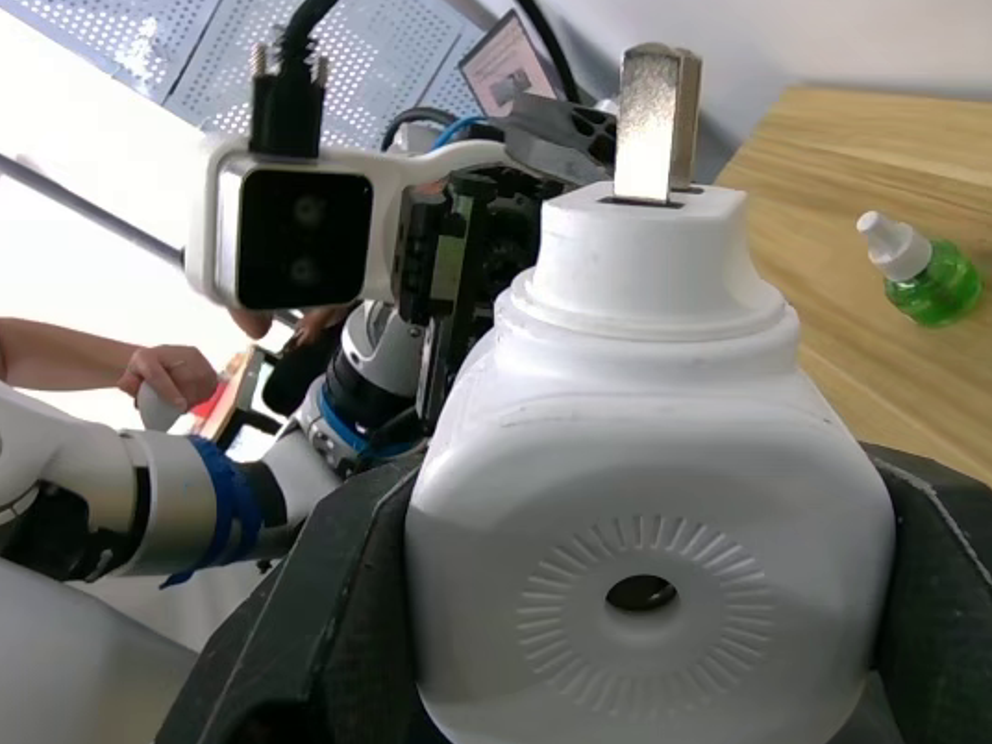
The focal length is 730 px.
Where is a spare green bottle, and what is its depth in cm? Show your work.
Pixel: (924, 274)
Edge pixels: (885, 293), (937, 241)
Apparent size = sqrt((937 - 885)^2 + (293 - 241)^2) = 74 px
Real size: about 3.8 cm
Distance = focal length * real size / apparent size = 730 * 3.8 / 74 = 37.5 cm
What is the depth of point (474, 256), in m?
0.20
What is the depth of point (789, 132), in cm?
65.2
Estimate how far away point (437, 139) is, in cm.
25.8
